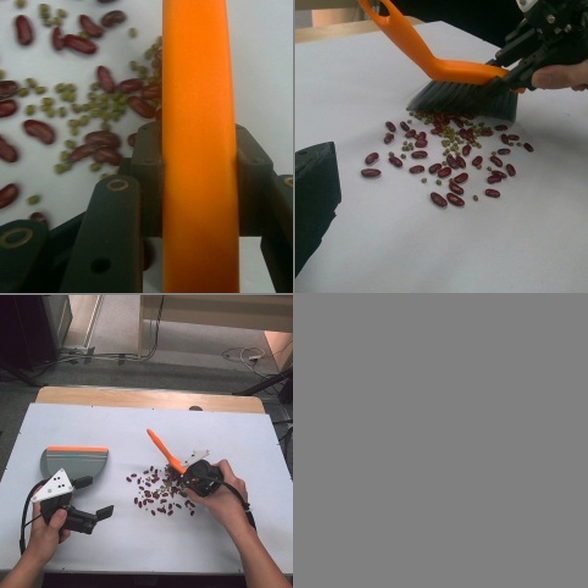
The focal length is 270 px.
- Tell me the distance from the viewpoint to the spot at (x=249, y=111). Report lengths in inches.
- About 6.1 inches
- From the camera's point of view, is the orange handle near (x=199, y=122) more than 4 inches away? Answer yes or no.
- No
- Does the spot at (x=82, y=59) or the spot at (x=226, y=275) sit farther from the camera?
- The spot at (x=82, y=59)
- distance from camera to the spot at (x=246, y=280)? Report lengths in inches.
- About 5.3 inches
- From the camera's point of view, is the spot at (x=248, y=72) or the spot at (x=287, y=265) farther away?
- The spot at (x=248, y=72)
- How far back from the lens is the spot at (x=187, y=210)? Report lengths in inches.
- About 2.8 inches
